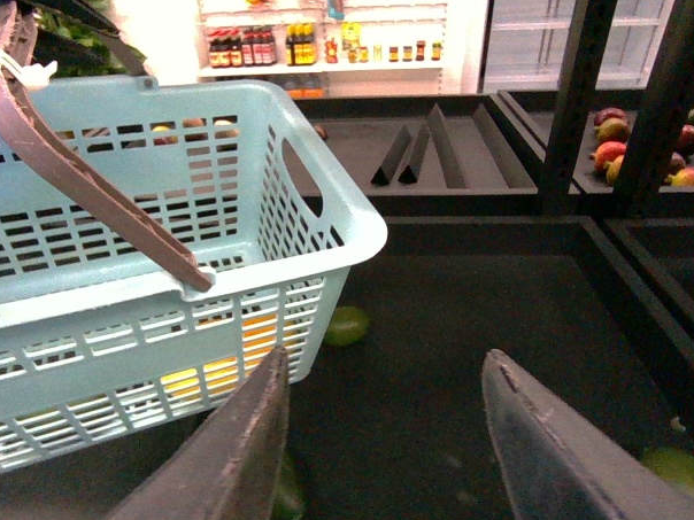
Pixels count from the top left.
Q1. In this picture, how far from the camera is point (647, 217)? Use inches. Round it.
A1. 33 inches

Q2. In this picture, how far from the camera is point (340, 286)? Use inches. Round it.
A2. 12 inches

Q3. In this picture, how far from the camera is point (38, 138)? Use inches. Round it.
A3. 7 inches

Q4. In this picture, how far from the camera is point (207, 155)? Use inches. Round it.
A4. 19 inches

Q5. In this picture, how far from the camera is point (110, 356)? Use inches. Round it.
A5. 11 inches

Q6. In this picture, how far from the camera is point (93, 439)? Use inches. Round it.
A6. 13 inches

